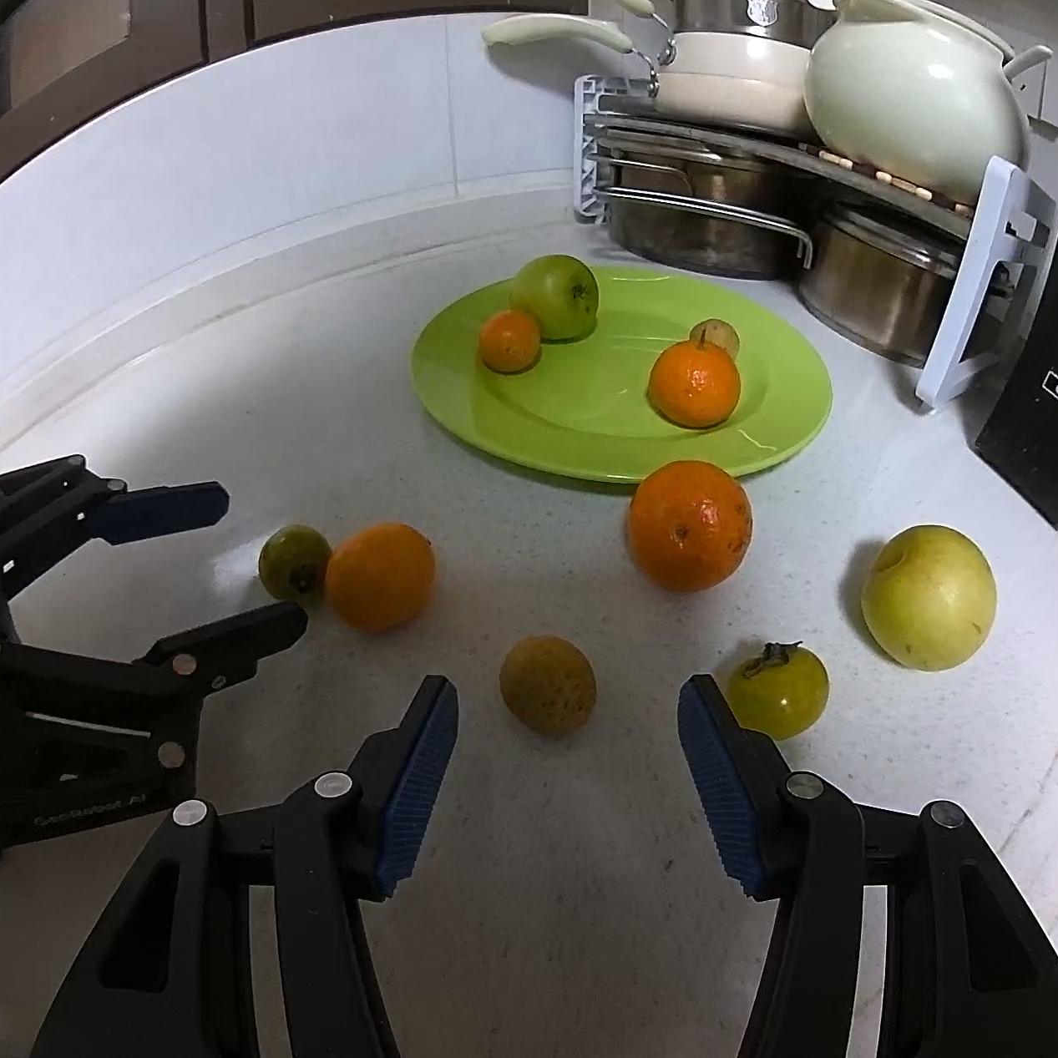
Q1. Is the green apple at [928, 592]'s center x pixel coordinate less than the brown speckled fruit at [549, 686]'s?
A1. no

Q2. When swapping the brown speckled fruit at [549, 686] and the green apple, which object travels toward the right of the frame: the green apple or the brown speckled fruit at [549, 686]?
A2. the brown speckled fruit

